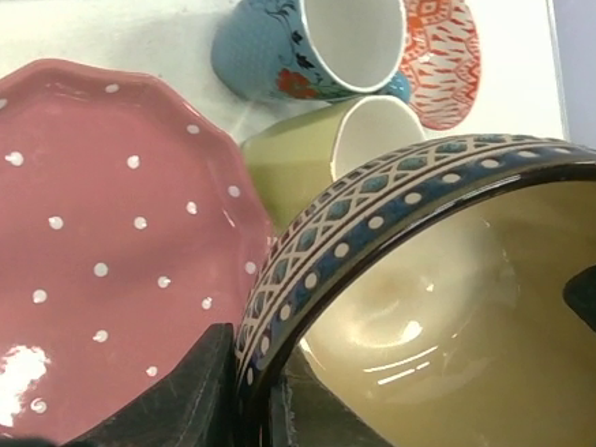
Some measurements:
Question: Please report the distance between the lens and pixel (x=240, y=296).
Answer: 0.333 m

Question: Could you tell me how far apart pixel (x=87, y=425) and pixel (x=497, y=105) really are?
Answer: 0.491 m

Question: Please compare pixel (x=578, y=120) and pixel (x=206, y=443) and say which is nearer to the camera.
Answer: Pixel (x=206, y=443)

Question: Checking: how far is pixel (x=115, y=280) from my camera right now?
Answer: 0.290 m

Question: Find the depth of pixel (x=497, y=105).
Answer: 0.603 m

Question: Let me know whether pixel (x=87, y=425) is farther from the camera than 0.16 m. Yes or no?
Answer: Yes

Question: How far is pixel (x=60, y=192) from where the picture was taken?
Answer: 0.274 m

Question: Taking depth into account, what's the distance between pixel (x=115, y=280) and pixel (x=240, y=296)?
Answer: 0.074 m

